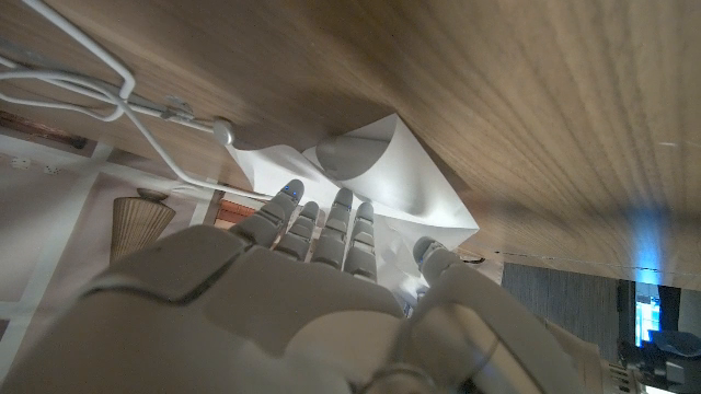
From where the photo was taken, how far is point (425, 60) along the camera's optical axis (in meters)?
0.09

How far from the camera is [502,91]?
0.10 metres

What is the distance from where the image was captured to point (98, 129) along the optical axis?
0.953 ft

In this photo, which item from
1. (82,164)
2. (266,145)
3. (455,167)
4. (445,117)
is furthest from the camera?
(82,164)

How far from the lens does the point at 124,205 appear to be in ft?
1.25

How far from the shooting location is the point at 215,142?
241 millimetres

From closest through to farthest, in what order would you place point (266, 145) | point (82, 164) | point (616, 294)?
point (266, 145)
point (82, 164)
point (616, 294)

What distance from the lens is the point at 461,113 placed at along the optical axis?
0.12 metres

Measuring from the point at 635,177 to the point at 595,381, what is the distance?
15.3cm

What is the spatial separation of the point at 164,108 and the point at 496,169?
25.0 cm

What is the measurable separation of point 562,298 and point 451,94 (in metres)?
1.93

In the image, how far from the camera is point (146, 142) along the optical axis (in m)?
0.30

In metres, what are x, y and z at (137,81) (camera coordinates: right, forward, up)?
(-0.139, 0.156, 0.074)

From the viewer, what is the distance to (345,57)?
0.10 metres

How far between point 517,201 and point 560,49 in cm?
16.7

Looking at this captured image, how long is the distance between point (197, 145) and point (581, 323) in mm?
1988

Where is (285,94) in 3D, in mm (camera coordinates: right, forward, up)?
(-39, 135, 57)

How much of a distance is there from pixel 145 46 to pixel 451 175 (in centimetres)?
20.1

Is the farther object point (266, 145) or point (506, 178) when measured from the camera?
point (266, 145)

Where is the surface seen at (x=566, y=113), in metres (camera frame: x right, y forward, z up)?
(0.090, 0.104, 0.036)

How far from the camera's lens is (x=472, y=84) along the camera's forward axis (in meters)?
0.10

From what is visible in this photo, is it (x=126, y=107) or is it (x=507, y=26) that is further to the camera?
(x=126, y=107)

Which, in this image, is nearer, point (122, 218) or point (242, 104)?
point (242, 104)
